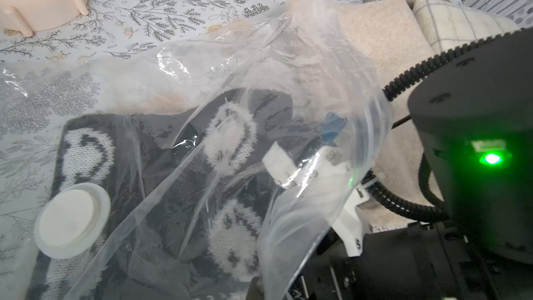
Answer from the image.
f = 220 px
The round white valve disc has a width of 2.1 in.
